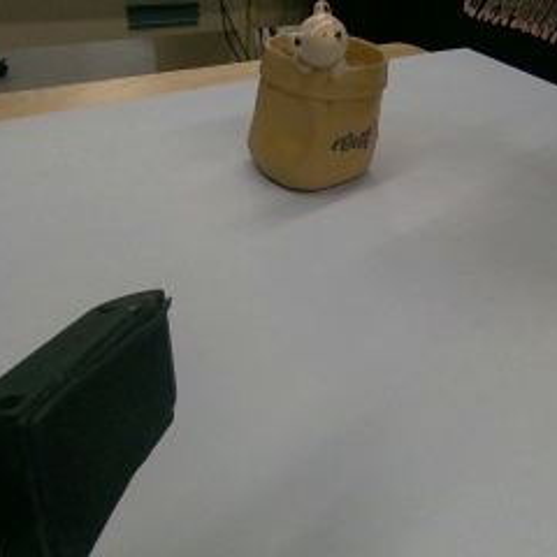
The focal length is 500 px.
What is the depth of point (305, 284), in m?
0.252
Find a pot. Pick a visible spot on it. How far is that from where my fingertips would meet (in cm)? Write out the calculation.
Where the fingertips would meet: at (401, 307), depth ≈ 11.2 cm
Pot: at (319, 114), depth ≈ 28.6 cm
Forward = object depth - fingertip depth = 28.6 - 11.2 = 17.4 cm
Right of the fingertips ≈ -3.0 cm
Down from the fingertips ≈ -9.9 cm
Total distance = sqrt(forward^2 + right^2 + down^2) = sqrt(17.4^2 + (-3.0)^2 + (-9.9)^2) = 20.2 cm
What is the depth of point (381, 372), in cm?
21.5
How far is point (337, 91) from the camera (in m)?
0.281
